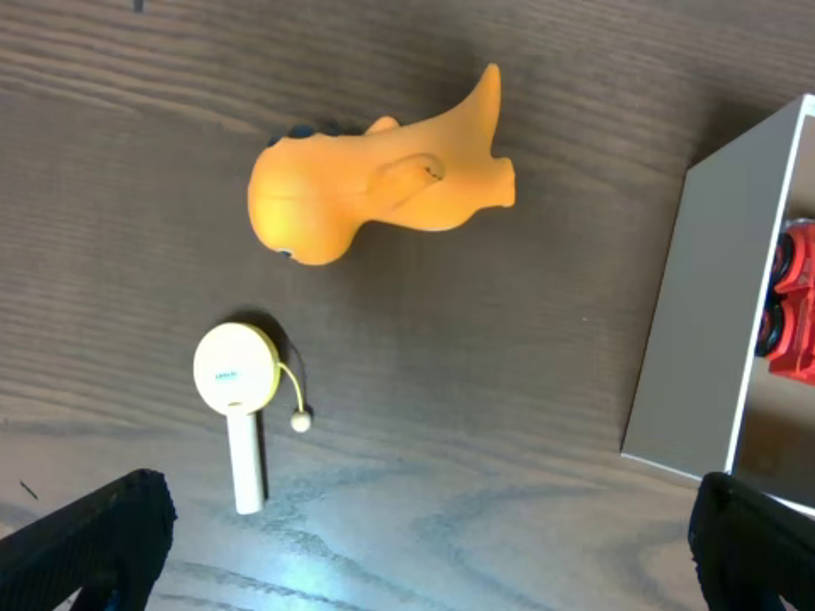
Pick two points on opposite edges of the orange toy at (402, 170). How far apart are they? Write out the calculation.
True size: about 12.9 cm
Endpoints: (254, 223), (490, 139)
Size in pixels = sqrt((490 - 254)^2 + (223 - 139)^2) = 251 px
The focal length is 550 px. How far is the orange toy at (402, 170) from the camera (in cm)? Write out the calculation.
Distance from the camera = focal length * true size / size in pixels = 550 * 12.9 / 251 = 28.3 cm
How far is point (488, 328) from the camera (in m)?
0.330
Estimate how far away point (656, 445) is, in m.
0.292
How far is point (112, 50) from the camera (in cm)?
33.2
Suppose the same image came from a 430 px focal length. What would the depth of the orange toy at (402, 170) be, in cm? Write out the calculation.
Distance from the camera = focal length * true size / size in pixels = 430 * 12.9 / 251 = 22.1 cm
